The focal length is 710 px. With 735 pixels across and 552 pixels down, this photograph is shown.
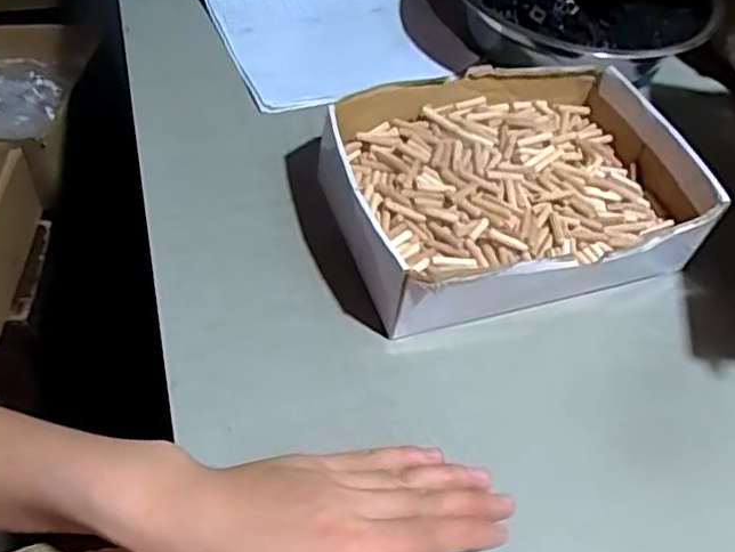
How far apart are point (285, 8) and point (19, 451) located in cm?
47.3

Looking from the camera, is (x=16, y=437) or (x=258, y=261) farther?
(x=258, y=261)

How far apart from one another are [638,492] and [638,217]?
0.195m

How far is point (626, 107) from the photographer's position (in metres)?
0.554

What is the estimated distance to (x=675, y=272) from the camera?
511 mm

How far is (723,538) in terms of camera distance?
39.5 cm

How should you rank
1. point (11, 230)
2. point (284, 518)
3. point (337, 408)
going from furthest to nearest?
point (11, 230), point (337, 408), point (284, 518)

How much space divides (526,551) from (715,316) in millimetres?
224

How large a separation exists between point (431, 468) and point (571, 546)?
8.6cm

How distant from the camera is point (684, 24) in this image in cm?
61.7

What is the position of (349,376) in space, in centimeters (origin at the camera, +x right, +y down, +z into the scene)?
(-1.1, 6.2, 43.0)

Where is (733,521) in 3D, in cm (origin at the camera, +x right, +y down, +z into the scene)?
(20.6, 13.9, 40.3)

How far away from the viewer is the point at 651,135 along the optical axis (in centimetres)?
54.4

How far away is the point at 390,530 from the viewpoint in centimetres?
33.6

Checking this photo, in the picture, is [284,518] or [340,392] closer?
[284,518]

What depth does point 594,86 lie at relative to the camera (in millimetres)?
561

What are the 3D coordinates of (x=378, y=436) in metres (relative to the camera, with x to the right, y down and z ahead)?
(0.006, 0.093, 0.409)

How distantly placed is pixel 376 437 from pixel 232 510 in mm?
112

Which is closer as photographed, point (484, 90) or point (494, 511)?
point (494, 511)

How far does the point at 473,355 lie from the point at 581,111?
0.797 ft

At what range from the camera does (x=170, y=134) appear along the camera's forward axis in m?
0.539

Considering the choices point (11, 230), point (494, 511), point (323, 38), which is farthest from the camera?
point (11, 230)

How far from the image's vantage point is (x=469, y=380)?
1.427ft
